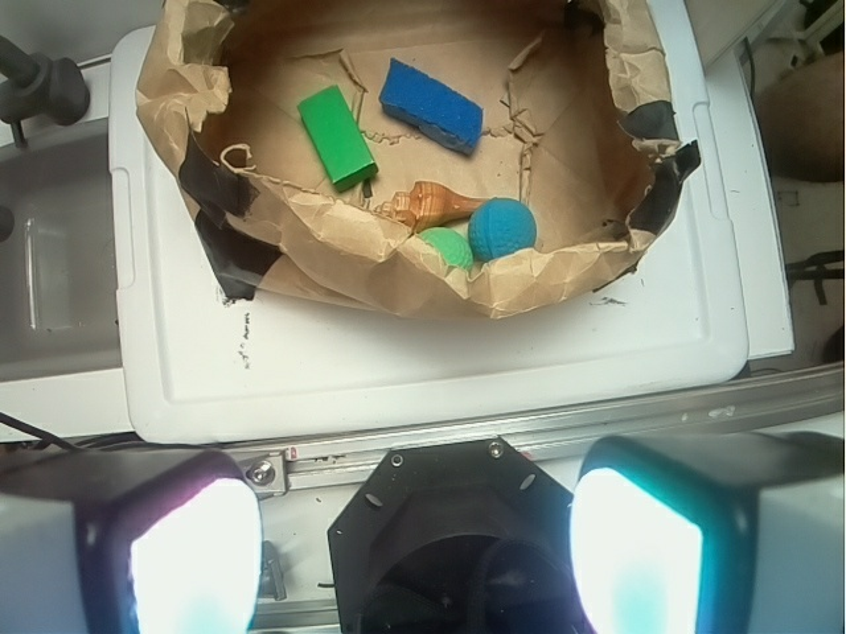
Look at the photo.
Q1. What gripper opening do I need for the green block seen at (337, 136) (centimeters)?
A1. Close to 2.8 cm.

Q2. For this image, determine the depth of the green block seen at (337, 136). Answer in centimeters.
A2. That's 26.5 cm.

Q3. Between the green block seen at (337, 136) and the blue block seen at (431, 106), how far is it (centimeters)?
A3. That's roughly 6.2 cm.

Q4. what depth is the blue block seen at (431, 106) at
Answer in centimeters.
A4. I'd estimate 26.9 cm.

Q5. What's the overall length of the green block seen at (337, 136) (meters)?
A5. Around 0.063 m long.

